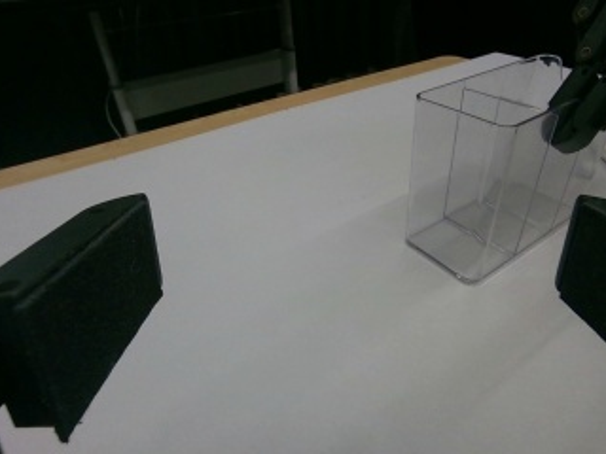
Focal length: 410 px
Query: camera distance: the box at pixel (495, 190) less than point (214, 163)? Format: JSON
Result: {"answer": true}
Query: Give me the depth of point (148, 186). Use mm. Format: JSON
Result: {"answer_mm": 387}
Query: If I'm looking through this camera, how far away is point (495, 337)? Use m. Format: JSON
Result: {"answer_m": 0.216}
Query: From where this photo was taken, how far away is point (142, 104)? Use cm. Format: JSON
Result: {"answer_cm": 173.7}
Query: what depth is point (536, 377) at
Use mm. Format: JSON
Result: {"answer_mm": 195}
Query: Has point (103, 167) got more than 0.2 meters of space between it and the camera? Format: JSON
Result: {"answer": true}
